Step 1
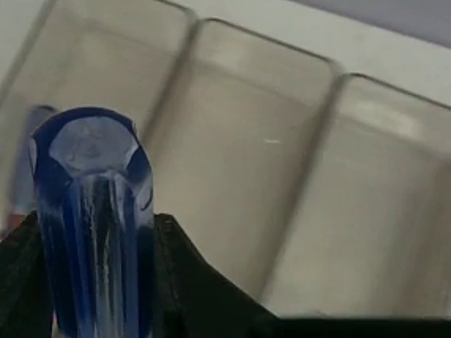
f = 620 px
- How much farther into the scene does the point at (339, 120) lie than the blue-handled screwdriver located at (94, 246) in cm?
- About 26.1 centimeters.
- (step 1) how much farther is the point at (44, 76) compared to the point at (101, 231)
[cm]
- Estimated 23.9 centimeters.
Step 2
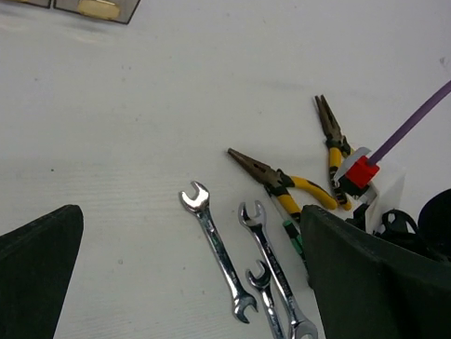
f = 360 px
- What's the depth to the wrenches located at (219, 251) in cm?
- Approximately 38.3 centimeters.
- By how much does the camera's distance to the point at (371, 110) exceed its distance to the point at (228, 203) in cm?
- That's about 16.4 centimeters.
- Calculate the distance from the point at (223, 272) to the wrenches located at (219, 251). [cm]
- 2.2 centimeters or so.
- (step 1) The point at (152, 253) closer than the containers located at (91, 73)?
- yep
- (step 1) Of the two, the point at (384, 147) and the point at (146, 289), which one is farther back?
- The point at (384, 147) is more distant.
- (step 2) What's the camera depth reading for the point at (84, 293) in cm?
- Depth: 31.1 centimeters.
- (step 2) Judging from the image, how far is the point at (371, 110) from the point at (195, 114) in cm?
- They're about 30.6 centimeters apart.
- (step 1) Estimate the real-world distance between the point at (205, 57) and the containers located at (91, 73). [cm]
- It's about 7.2 centimeters.
